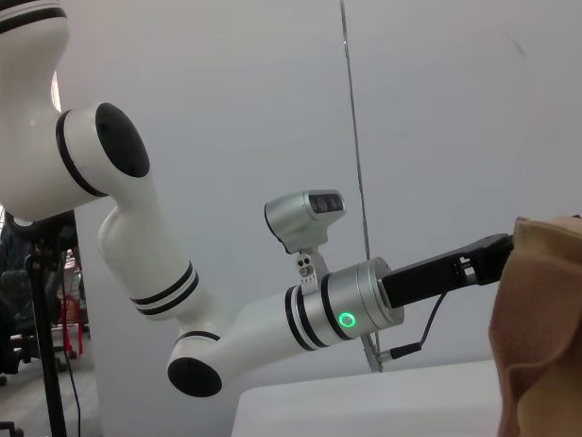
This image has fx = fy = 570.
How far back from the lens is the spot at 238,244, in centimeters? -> 80.4 centimeters
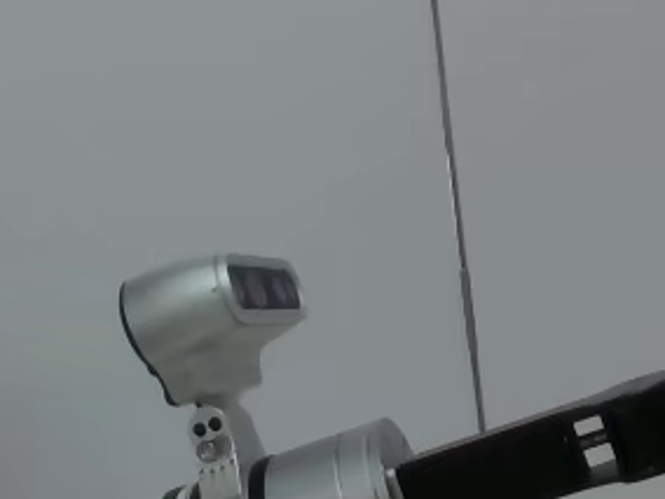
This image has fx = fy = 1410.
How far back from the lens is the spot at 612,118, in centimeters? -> 79.9 centimeters
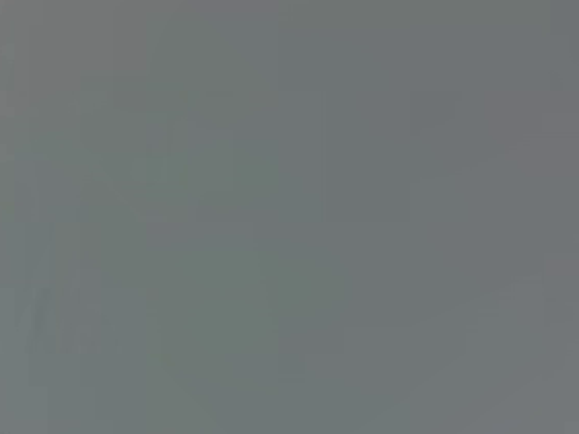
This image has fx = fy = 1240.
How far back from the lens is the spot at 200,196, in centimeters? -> 64.0 centimeters
